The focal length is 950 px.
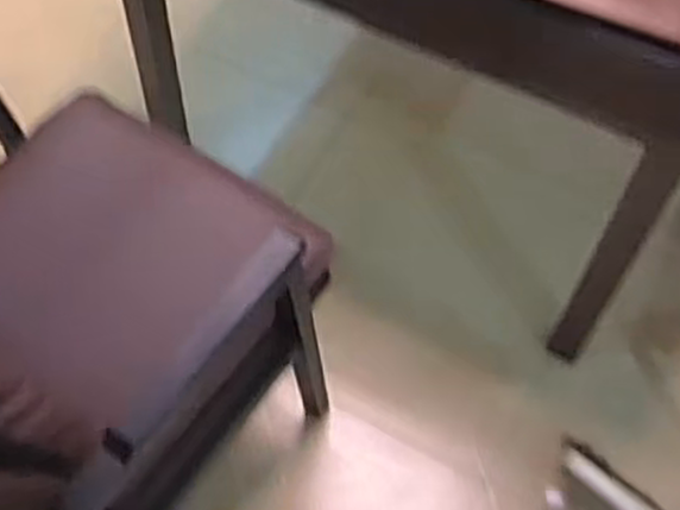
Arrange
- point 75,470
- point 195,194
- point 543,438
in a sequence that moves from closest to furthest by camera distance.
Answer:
1. point 75,470
2. point 195,194
3. point 543,438

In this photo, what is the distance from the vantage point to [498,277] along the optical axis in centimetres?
191.3

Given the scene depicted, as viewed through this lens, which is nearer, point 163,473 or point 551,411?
point 163,473

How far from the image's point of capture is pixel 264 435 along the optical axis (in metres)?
1.707

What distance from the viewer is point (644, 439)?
72.19 inches

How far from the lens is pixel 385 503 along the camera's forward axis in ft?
5.555

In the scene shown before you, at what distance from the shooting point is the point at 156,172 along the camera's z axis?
1394 mm

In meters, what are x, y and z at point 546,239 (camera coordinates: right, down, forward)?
(0.405, -0.028, 1.941)

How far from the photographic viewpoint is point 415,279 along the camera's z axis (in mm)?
1878

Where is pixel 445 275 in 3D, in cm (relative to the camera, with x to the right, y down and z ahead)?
(20.3, 4.2, 189.2)

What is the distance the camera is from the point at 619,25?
120.1 cm

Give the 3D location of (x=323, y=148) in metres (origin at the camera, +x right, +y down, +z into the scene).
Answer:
(-0.040, -0.235, 2.123)

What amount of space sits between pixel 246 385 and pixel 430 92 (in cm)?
101.3

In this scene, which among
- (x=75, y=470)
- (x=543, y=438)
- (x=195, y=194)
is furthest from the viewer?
(x=543, y=438)

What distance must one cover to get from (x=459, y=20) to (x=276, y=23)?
0.744 metres

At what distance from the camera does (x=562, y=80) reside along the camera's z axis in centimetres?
130.3

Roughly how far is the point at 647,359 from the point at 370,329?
22.33 inches

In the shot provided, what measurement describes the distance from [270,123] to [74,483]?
1233mm

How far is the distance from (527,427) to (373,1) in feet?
2.728

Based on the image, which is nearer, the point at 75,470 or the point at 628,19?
the point at 75,470

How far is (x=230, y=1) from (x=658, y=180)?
3.164 ft

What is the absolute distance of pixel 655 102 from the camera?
1.267 m

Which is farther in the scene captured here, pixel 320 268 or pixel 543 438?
pixel 543 438
